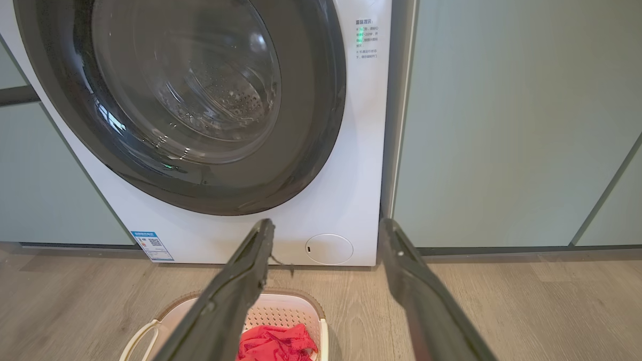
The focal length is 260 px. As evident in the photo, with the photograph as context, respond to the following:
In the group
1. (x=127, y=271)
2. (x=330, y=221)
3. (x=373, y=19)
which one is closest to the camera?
(x=373, y=19)

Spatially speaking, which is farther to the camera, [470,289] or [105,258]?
[105,258]

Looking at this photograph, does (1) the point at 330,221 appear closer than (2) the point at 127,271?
Yes

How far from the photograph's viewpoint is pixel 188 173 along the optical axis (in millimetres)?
488

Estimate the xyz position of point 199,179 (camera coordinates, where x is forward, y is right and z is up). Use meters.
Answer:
(0.489, -0.226, 0.003)

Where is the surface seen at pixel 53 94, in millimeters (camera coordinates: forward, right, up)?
(404, -428, 137)

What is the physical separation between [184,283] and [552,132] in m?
0.858

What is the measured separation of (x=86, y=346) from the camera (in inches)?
21.69

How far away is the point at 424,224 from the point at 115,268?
0.844m

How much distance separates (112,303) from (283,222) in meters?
0.497

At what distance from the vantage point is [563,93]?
0.399 metres

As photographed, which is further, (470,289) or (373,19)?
(470,289)

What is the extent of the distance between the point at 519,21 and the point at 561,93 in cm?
14.2

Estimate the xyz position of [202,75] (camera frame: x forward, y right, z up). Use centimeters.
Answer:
(43.2, -19.5, 17.3)

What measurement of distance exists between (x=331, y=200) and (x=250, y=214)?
17.5 centimetres

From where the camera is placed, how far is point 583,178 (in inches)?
19.01

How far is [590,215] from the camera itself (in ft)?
1.748

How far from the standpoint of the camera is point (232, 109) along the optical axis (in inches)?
18.05

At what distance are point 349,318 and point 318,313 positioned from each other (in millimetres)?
174

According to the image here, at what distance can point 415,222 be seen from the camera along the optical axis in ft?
1.854

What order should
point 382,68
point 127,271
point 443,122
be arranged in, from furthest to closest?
point 127,271, point 443,122, point 382,68

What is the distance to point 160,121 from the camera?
47.5cm

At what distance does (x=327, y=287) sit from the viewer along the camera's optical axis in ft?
2.065
